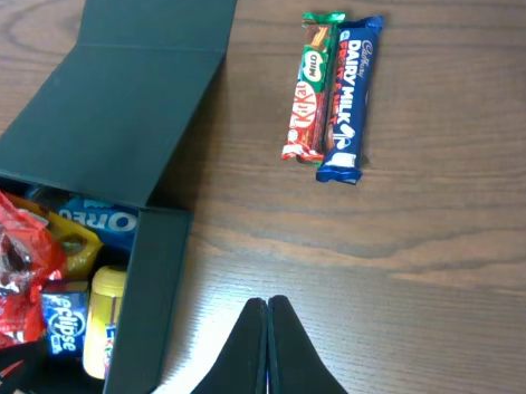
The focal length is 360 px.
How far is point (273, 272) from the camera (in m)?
0.331
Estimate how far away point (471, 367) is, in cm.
27.5
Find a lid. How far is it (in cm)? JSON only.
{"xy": [88, 142], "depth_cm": 33.4}
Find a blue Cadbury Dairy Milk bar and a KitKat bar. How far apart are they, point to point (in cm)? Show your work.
Blue Cadbury Dairy Milk bar: at (338, 170), depth ≈ 30.0 cm
KitKat bar: at (304, 141), depth ≈ 31.2 cm
Gap across the image ≈ 3.7 cm
Depth gap = 31.2 - 30.0 = 1.2 cm
Total distance = √(gap across the image² + depth gap²) = √(3.7² + 1.2²) = 3.9 cm
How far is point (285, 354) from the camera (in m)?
0.063
